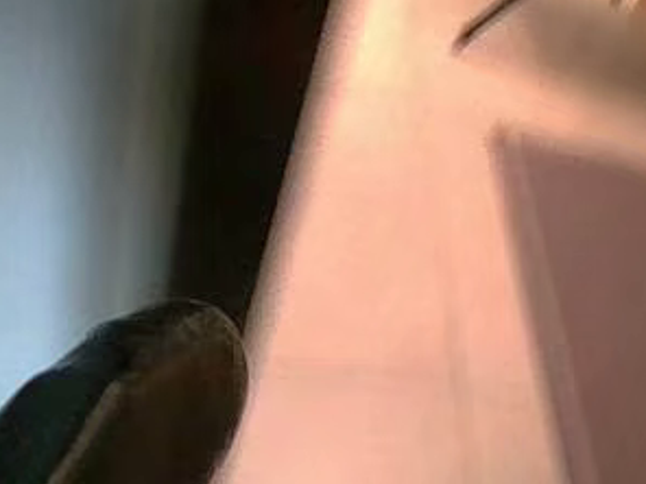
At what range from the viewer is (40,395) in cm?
7.5

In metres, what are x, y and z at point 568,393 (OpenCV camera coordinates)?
(0.299, 0.185, 1.038)

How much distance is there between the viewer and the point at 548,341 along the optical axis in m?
1.09

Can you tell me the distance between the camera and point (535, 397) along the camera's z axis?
39.96 inches

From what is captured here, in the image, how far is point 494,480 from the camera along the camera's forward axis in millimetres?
926

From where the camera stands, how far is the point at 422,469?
0.92 meters

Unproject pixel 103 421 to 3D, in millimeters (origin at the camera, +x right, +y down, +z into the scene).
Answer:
(-17, 14, 72)

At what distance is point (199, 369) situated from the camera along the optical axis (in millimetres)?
92

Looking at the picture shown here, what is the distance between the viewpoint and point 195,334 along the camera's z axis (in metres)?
0.09

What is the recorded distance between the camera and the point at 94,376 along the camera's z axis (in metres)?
0.08

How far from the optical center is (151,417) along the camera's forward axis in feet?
0.26
